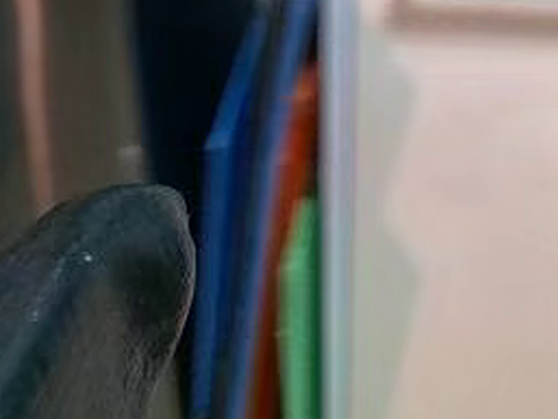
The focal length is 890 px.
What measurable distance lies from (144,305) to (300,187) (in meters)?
0.690

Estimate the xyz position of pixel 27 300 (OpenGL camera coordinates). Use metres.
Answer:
(-0.019, -0.007, -0.073)

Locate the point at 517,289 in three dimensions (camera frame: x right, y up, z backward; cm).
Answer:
(22.5, -7.7, -81.9)

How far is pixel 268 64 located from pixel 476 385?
0.439 m

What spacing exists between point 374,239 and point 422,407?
209mm

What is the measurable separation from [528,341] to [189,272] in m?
0.795

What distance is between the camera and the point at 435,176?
0.767m

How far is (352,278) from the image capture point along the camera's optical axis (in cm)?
84.0

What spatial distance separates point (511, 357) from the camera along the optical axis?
861 millimetres

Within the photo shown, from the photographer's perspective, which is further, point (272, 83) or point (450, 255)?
point (450, 255)

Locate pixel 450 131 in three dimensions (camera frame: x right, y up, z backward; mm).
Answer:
(147, 65, -740)

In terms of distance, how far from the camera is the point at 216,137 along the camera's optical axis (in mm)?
611

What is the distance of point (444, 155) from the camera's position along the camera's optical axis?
753 mm

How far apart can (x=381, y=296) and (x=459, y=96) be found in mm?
222

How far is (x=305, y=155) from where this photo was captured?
76.2 cm

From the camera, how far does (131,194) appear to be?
9.5 cm

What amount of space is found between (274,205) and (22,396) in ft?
2.078

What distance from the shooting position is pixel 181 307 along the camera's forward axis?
104 mm

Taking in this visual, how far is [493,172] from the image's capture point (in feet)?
2.476
